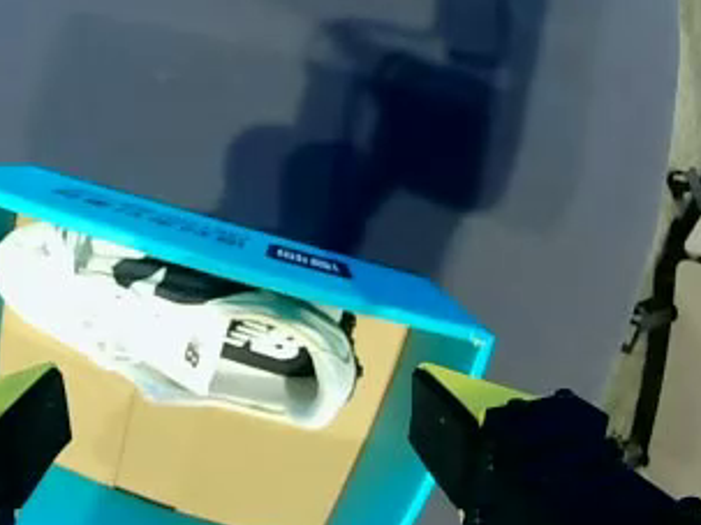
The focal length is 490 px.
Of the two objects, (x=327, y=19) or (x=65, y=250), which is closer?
(x=65, y=250)

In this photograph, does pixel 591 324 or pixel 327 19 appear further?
pixel 591 324

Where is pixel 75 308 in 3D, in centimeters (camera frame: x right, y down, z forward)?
(-18.4, 3.7, 29.5)

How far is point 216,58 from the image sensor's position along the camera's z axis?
357mm

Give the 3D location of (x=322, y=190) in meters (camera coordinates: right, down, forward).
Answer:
(-0.022, -0.057, 0.387)

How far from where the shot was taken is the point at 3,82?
0.34 metres

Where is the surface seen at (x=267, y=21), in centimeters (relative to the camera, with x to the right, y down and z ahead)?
(-6.2, -19.3, 35.7)

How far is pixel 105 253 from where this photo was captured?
0.32 meters

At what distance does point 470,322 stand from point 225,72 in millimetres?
264

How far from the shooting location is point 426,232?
15.86 inches

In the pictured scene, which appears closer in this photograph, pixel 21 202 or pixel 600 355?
pixel 21 202

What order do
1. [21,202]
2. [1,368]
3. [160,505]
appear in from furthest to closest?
[160,505], [1,368], [21,202]

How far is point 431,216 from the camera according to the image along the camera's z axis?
15.79 inches

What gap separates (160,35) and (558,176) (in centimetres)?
36.7

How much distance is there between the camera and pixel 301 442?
421 mm

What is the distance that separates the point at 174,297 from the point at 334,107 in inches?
7.62

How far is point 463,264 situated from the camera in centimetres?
41.2

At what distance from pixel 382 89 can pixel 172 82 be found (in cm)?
17.3

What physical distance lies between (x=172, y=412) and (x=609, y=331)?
424 mm

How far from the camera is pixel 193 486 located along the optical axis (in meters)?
0.42

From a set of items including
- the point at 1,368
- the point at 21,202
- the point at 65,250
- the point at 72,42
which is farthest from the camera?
the point at 1,368

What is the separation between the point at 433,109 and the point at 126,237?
263 millimetres

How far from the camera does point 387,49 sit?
372 mm
